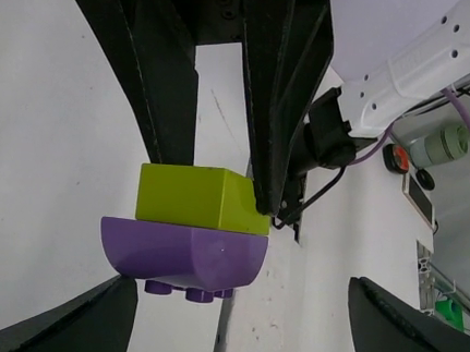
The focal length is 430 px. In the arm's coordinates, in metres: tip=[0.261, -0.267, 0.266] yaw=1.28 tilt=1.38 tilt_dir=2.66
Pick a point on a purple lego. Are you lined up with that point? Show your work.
Purple lego: at (176, 256)
Spot straight below the gripper: (241, 283)
Offset right in the picture: about -0.035 m
Offset up in the picture: about -0.002 m
Picture right, in the arm's axes = (cos(yaw), sin(yaw)) = (cos(1.28), sin(1.28)) = (0.287, 0.958)
Picture up, in the arm's axes = (-sin(yaw), cos(yaw)) = (-0.958, 0.287)
Move = offset right * picture right + offset up * picture up = -0.035 * (0.287, 0.958) + (-0.002) * (-0.958, 0.287) = (-0.008, -0.034) m
Goal = tip + move = (0.261, -0.267) + (-0.008, -0.034) = (0.253, -0.301) m
Distance to move = sqrt((-0.008)^2 + (-0.034)^2) = 0.035 m
Lined up (within 0.02 m)? 0.035 >= 0.02, so no
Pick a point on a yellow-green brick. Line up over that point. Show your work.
Yellow-green brick: at (190, 196)
Spot straight below the gripper: (241, 283)
Offset right in the picture: about -0.031 m
Offset up in the picture: about 0.019 m
Picture right, in the arm's axes = (cos(yaw), sin(yaw)) = (cos(1.28), sin(1.28)) = (0.287, 0.958)
Picture up, in the arm's axes = (-sin(yaw), cos(yaw)) = (-0.958, 0.287)
Move = offset right * picture right + offset up * picture up = -0.031 * (0.287, 0.958) + 0.019 * (-0.958, 0.287) = (-0.027, -0.024) m
Goal = tip + move = (0.261, -0.267) + (-0.027, -0.024) = (0.234, -0.291) m
Distance to move = sqrt((-0.027)^2 + (-0.024)^2) = 0.036 m
Lined up before the move (within 0.02 m)? 0.036 >= 0.02, so no
